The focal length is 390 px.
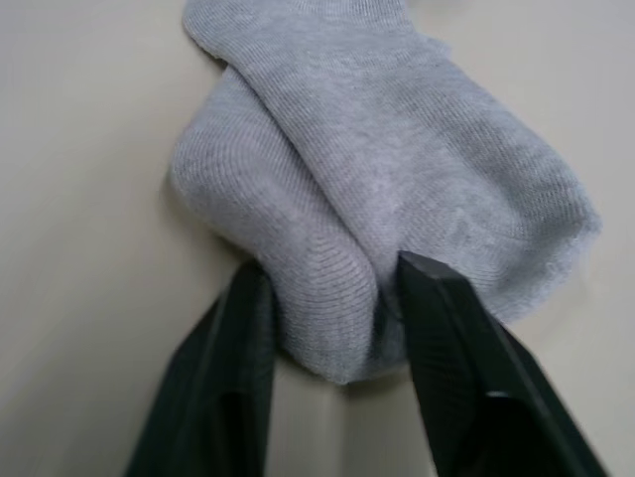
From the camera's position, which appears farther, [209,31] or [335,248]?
[209,31]

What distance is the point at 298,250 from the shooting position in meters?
0.08

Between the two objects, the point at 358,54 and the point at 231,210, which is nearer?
the point at 231,210

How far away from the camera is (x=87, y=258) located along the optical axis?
94 mm

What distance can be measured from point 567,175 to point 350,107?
60 mm

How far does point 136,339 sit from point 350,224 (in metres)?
0.06

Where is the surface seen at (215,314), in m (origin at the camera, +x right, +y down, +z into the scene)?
(-0.018, 0.014, 0.068)

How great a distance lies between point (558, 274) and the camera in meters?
0.09

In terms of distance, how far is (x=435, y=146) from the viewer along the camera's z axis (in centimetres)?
11.2

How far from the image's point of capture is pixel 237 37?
0.12 meters

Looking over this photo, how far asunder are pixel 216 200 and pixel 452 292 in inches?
2.03

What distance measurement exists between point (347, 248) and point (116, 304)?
55mm

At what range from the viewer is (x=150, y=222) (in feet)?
0.32

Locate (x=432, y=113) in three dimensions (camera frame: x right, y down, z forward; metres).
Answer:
(0.034, -0.036, 0.115)

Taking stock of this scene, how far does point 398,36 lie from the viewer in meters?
0.13

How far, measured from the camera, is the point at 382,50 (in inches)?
5.00

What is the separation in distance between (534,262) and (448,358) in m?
0.05

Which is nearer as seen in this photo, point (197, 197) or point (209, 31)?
point (197, 197)

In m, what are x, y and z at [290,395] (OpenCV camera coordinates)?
(-0.006, 0.037, 0.089)

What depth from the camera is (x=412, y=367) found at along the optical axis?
0.08m
